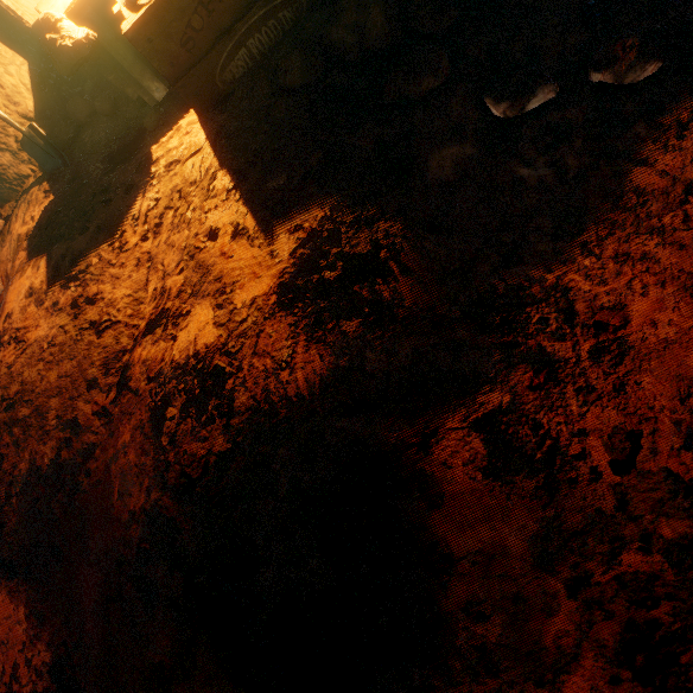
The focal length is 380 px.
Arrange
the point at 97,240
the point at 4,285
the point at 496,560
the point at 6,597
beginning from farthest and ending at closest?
the point at 4,285, the point at 97,240, the point at 6,597, the point at 496,560

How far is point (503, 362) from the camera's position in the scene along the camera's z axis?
121cm

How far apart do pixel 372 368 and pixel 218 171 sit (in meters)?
1.26

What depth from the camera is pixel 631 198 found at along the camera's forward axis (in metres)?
1.20

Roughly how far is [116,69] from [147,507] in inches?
102

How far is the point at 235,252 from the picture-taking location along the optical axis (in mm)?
1601

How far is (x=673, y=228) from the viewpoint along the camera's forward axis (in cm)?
114

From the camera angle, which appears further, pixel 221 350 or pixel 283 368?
pixel 221 350

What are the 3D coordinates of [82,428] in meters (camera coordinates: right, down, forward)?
(-1.24, 0.38, 1.74)

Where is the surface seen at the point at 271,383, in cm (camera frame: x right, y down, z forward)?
(-26, 13, 130)

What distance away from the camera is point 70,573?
5.20 ft

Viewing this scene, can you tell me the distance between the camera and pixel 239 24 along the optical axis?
190 cm

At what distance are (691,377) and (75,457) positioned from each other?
2.31 m

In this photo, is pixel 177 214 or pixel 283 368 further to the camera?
pixel 177 214

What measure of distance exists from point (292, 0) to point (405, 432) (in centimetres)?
224

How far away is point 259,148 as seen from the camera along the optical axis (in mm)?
1726

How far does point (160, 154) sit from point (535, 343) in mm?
2220

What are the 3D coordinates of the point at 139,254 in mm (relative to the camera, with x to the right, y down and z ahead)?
(-1145, -509, 2044)

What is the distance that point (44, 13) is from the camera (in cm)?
196

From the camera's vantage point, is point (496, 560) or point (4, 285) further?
point (4, 285)

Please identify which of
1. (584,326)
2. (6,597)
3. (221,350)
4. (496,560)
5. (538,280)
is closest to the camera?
(496,560)

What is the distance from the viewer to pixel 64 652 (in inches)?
60.4

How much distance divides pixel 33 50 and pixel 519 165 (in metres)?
3.56
